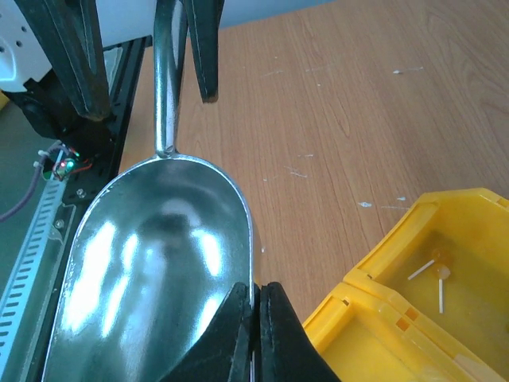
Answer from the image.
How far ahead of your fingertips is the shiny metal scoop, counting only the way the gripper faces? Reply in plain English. About 3.2 cm.
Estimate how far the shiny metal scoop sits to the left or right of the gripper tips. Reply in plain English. 3.9 cm left to line up with the shiny metal scoop.
